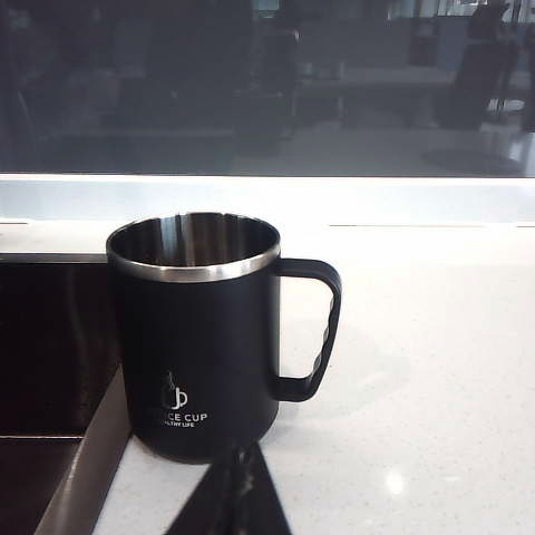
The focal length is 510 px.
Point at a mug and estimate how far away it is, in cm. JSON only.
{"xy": [196, 333], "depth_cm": 22.4}
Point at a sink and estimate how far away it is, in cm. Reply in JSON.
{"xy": [6, 344], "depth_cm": 47.3}
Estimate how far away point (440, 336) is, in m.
0.383
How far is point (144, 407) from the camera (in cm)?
24.8
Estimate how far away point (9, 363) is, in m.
0.457
